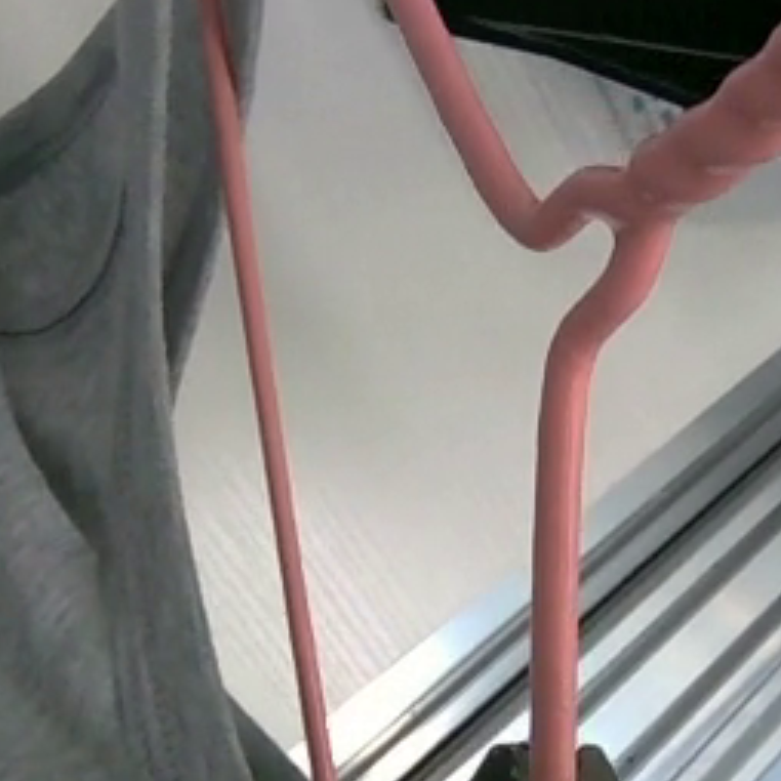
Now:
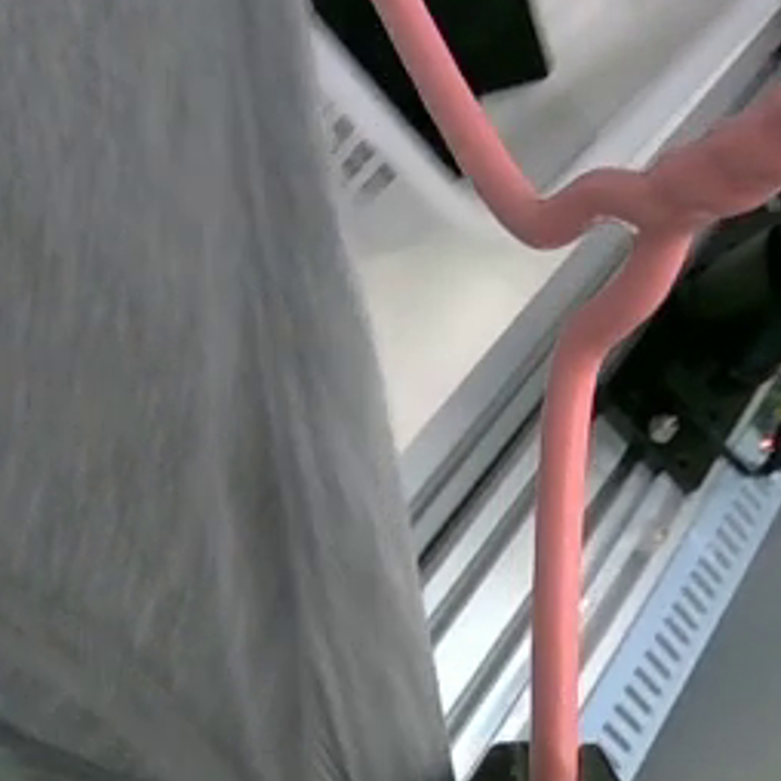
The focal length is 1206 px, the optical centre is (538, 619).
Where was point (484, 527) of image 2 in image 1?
[734, 533]
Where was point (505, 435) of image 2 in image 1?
[775, 436]
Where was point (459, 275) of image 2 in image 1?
[773, 262]
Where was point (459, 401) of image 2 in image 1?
[746, 391]
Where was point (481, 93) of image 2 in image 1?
out of view
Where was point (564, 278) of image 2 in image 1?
out of view
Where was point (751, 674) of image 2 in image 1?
out of view
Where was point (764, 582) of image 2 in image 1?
out of view
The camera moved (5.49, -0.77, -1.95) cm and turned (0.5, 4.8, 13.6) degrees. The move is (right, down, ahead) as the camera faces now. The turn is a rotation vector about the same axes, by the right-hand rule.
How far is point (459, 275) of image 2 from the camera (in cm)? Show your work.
In image 1: (773, 262)
Lens distortion: small
With the camera's turn undone = (773, 262) rotated by (-0.5, -4.8, -13.6) degrees = (582, 244)
Parallax in x = 582 - 459 = 123 px
Pixels from centre = 582 - 538 = 44 px
Depth = (focal length * move right - pixels from centre * move ahead) / parallax = (1206 * 5.49 - 44 * (-1.95)) / 123 = (6620.94 - (-85.8)) / 123 = 6706.74 / 123 = 54.5 cm
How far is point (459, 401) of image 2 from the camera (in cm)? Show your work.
In image 1: (746, 391)
Lens distortion: small
With the camera's turn undone = (746, 391) rotated by (-0.5, -4.8, -13.6) degrees = (587, 374)
Parallax in x = 587 - 459 = 128 px
Pixels from centre = 587 - 538 = 49 px
Depth = (focal length * move right - pixels from centre * move ahead) / parallax = (1206 * 5.49 - 49 * (-1.95)) / 128 = (6620.94 - (-95.55)) / 128 = 6716.49 / 128 = 52.5 cm
